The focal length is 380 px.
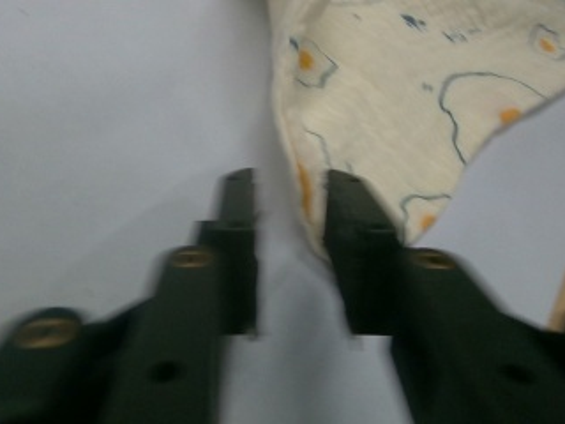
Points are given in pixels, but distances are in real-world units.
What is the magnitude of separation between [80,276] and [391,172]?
4.19 inches

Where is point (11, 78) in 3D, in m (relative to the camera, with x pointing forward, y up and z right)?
(0.114, 0.042, -0.085)

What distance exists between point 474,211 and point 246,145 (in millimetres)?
95

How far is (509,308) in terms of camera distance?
140 mm

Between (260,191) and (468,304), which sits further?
(260,191)

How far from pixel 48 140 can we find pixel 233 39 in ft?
0.28

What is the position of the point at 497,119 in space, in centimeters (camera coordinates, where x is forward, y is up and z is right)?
(18.6, 4.4, 10.1)

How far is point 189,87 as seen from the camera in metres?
0.14

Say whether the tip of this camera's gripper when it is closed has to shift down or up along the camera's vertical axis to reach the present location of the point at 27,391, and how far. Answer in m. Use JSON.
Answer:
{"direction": "down", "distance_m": 0.017}

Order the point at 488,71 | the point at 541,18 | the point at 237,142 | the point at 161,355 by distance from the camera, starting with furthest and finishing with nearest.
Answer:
the point at 541,18, the point at 488,71, the point at 237,142, the point at 161,355

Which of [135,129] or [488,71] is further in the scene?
[488,71]

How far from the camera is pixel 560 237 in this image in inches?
6.66

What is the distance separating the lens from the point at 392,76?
6.74 inches

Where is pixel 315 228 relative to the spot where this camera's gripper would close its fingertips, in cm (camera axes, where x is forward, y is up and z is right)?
(0.4, 0.1, 0.5)

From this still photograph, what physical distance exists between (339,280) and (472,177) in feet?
0.35

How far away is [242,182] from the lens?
0.10 m

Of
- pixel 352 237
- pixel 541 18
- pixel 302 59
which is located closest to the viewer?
pixel 352 237

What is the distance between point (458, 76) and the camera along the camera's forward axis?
18.7 cm

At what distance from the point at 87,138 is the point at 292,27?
0.08m

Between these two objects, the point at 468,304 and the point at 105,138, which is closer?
the point at 468,304

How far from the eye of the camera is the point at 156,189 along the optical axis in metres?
0.11

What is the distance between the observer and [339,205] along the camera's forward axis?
0.294 ft

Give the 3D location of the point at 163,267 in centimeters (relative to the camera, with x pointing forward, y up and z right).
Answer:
(7.2, -1.1, -2.3)

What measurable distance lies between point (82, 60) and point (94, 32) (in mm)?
15

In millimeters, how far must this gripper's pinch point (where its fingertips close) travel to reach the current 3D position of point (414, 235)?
41

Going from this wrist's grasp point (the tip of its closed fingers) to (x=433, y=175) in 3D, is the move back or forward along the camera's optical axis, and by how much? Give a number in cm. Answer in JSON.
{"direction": "forward", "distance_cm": 3.8}

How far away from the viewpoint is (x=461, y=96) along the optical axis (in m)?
0.18
